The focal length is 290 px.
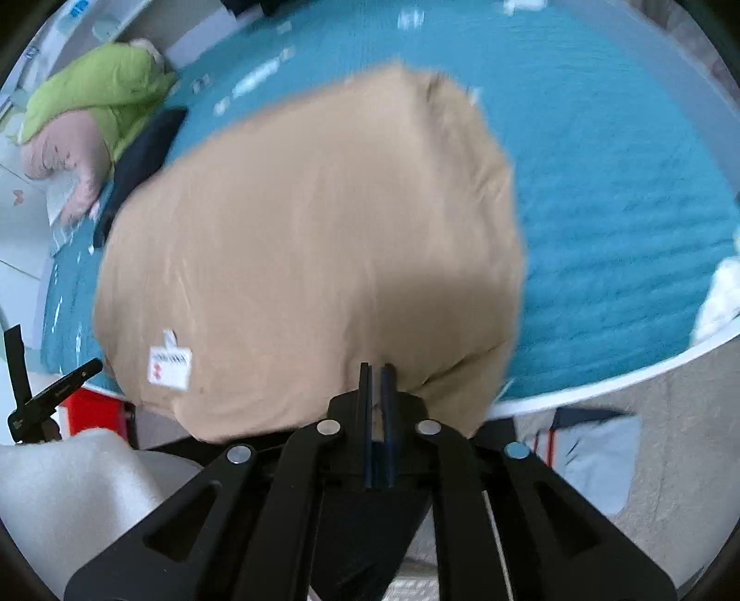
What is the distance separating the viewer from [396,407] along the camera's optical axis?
87 mm

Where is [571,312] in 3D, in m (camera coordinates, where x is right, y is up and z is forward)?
(0.130, -0.008, 0.151)

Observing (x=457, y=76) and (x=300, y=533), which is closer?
(x=300, y=533)

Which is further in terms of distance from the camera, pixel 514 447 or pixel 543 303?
pixel 543 303

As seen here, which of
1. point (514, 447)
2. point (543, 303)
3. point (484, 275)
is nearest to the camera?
point (514, 447)

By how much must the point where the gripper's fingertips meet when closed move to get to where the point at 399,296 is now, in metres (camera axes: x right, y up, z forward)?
(0.014, 0.039, 0.016)

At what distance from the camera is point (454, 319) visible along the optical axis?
13.5cm

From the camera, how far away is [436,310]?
0.454 feet

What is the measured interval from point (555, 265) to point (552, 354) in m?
0.059

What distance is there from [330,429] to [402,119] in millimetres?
186

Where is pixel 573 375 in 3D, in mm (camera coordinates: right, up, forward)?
(129, -47, 142)

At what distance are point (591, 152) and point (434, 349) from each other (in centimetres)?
21.6

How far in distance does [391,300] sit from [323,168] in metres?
0.106

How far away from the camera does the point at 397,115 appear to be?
16.7cm

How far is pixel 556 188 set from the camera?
16.8 cm

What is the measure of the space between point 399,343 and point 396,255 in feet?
0.153

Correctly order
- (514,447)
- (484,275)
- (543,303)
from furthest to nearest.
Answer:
(543,303) > (484,275) > (514,447)

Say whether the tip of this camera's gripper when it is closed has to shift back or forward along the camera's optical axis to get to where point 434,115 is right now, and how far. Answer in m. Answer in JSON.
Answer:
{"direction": "forward", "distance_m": 0.036}

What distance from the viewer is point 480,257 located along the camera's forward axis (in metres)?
0.140

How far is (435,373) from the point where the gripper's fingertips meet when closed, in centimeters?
3.1

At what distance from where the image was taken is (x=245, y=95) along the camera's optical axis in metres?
0.355

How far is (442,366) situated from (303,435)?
0.079 meters

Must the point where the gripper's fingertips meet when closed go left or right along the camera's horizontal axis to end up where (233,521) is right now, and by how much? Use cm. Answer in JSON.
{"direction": "left", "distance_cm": 3.2}

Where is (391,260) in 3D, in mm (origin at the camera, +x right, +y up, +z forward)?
(12, 22, 151)

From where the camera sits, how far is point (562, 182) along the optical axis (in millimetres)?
166

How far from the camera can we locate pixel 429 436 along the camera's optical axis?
74mm

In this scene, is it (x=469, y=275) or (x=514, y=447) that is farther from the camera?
(x=469, y=275)
